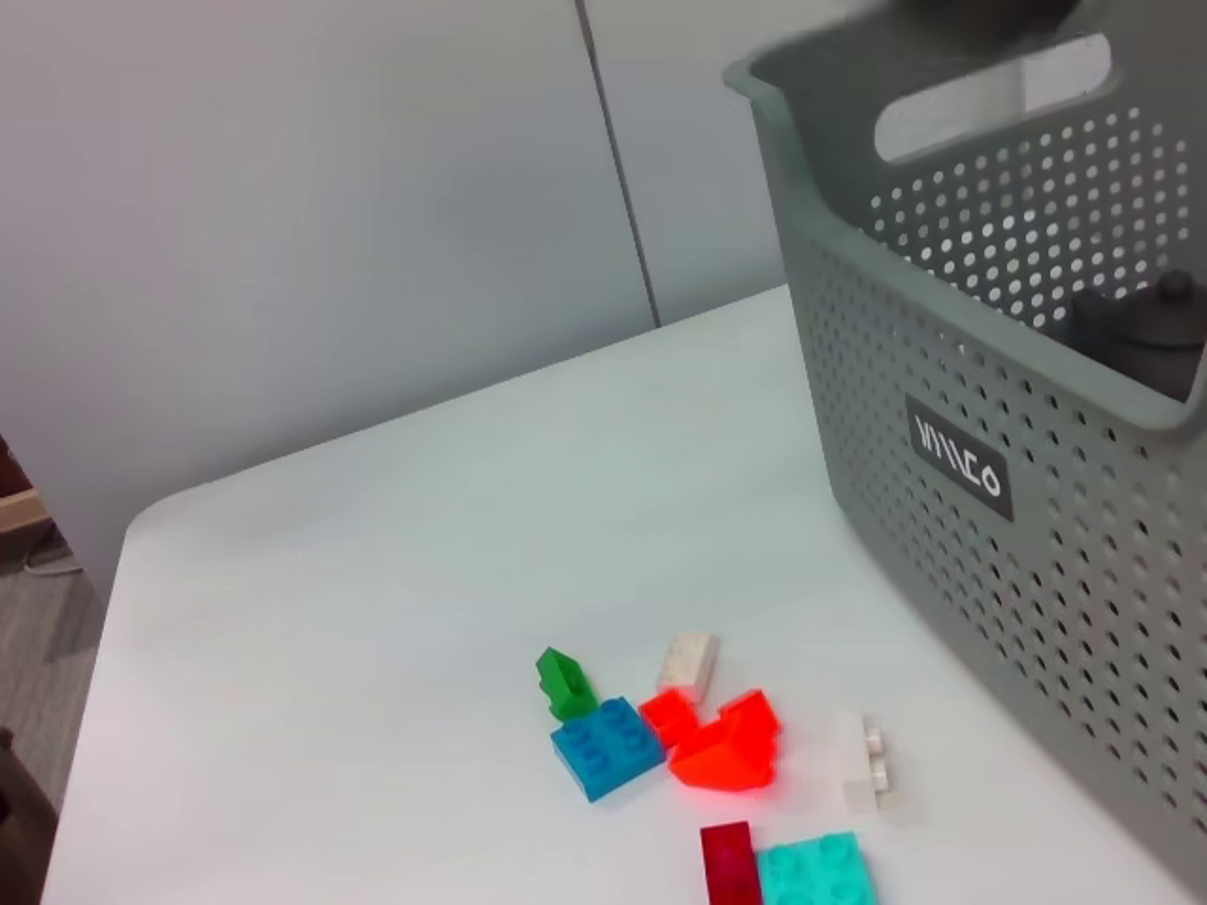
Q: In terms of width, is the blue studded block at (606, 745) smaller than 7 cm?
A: yes
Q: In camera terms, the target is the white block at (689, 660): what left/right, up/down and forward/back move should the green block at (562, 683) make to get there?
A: right 4.8 cm, up 0.8 cm and forward 0.1 cm
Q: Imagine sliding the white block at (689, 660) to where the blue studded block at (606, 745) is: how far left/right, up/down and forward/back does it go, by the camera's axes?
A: left 3.1 cm, down 2.6 cm and back 2.6 cm
